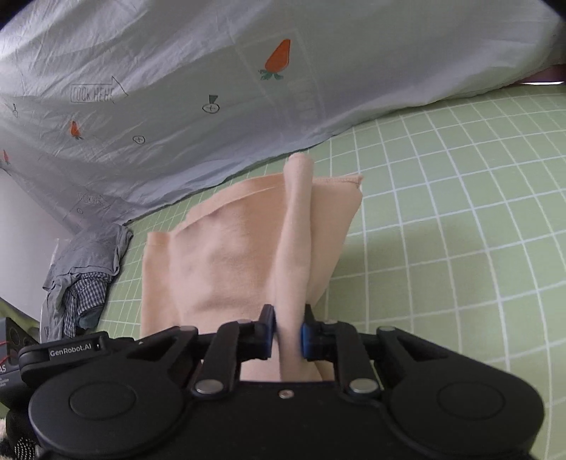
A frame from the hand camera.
In terms of distance to the camera, between the green checked sheet located at (442, 248) and point (90, 132) the larger belongs to point (90, 132).
Point (250, 30) sits 0.239 m from the camera.
The range from the camera to point (274, 145) is 0.425 m.
The distance between the lens and point (127, 317) is 0.413 m.
Point (391, 152) sits 0.303 m from the camera.
The camera is separated from point (514, 273) by 0.158 m.
